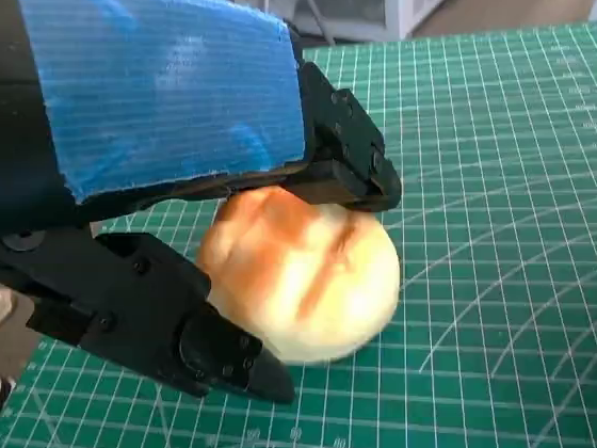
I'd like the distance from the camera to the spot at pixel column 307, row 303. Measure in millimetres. 134 millimetres.
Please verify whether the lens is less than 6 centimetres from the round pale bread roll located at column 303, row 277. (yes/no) No.
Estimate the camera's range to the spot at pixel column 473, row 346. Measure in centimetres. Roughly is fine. 15 centimetres.
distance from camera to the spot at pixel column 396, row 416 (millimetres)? 143 millimetres.
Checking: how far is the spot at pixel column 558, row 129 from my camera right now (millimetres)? 214 millimetres.
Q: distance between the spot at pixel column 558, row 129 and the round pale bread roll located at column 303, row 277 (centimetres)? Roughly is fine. 17 centimetres.
